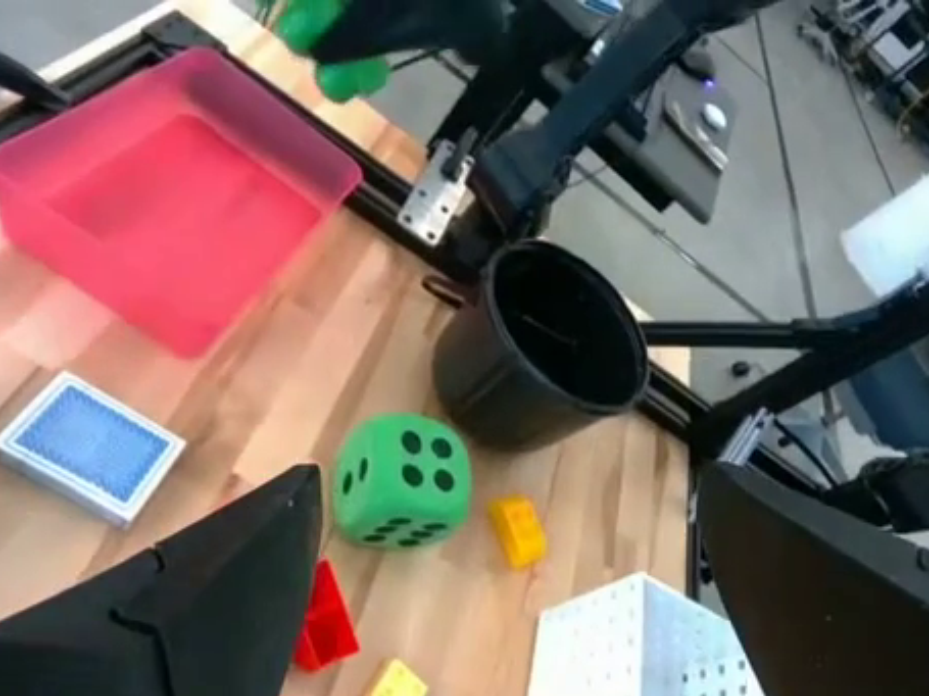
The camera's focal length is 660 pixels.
Question: the blue card, width
Report lengths in cm. Return JSON.
Answer: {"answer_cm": 9.1}

Question: For the blue card and the pink tray, which is farther from the camera? Return JSON.
Answer: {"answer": "pink tray"}

